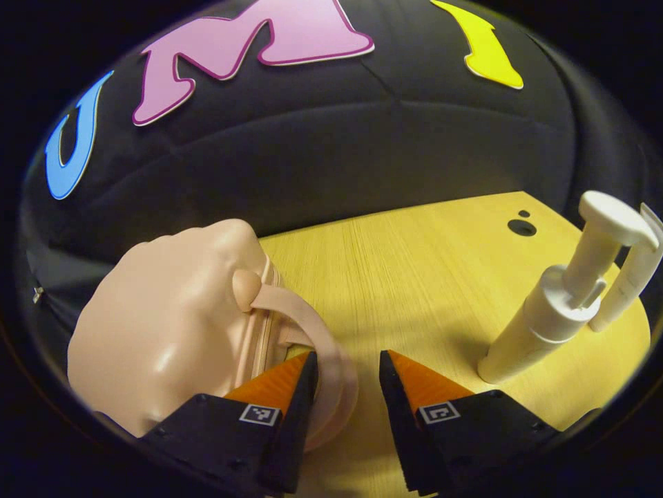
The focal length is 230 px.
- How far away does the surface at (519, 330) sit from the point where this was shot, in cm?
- 9.3 cm.
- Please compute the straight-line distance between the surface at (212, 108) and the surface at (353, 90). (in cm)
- 20.5 cm.
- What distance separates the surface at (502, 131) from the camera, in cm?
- 27.4 cm.
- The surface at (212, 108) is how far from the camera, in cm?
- 22.5 cm.
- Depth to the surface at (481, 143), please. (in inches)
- 11.8 in.
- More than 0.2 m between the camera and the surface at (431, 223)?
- Yes.
